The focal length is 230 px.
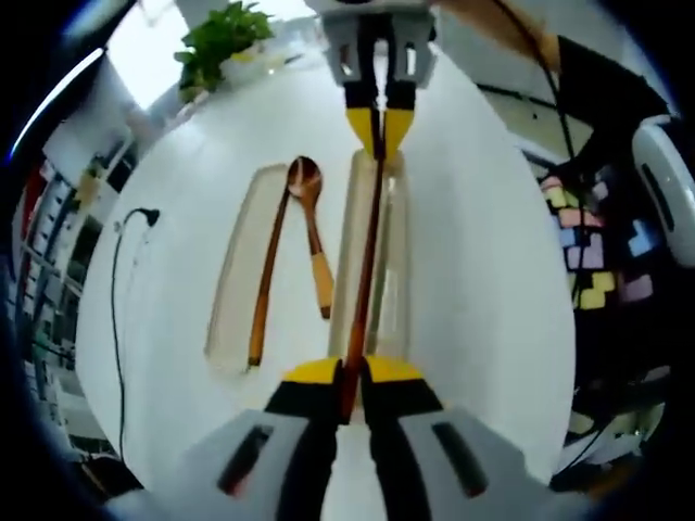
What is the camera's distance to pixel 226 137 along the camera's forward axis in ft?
1.179

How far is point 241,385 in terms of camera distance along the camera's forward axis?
0.156m

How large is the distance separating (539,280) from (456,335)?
93 millimetres

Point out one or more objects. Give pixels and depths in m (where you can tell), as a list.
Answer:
- round white table (478, 282): 0.160 m
- slim brown wooden utensil (266, 282): 0.193 m
- long dark-brown chopstick (367, 250)
- green plant (223, 38)
- wooden spoon (315, 244): 0.195 m
- black cable (115, 315)

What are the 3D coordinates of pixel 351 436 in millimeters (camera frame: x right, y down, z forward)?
(-2, 131, 127)

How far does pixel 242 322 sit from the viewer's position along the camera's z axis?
18.1 centimetres

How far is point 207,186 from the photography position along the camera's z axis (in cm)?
29.1

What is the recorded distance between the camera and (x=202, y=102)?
2.139ft

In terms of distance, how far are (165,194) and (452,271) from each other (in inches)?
20.02

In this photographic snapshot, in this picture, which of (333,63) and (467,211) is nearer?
(333,63)

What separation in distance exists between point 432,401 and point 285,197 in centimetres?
23.0

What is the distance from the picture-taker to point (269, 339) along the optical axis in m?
0.171

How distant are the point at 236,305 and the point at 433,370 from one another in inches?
7.03

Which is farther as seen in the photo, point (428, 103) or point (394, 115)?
point (428, 103)

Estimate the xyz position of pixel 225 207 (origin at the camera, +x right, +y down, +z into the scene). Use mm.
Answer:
(-166, -64, 255)

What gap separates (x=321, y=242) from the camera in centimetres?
20.2

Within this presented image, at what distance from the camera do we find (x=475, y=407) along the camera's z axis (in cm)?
12.0

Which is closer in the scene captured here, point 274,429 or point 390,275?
point 274,429
